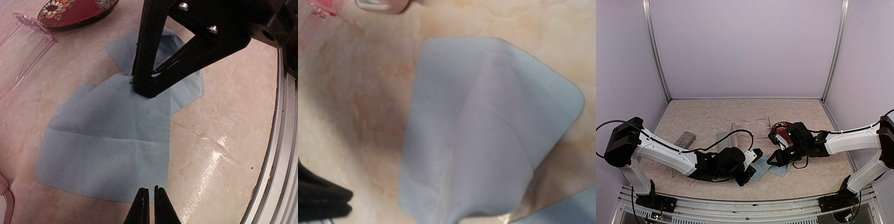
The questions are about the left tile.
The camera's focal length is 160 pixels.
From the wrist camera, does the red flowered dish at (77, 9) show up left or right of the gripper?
My answer: left.
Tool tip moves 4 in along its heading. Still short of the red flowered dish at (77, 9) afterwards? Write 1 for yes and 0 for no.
1
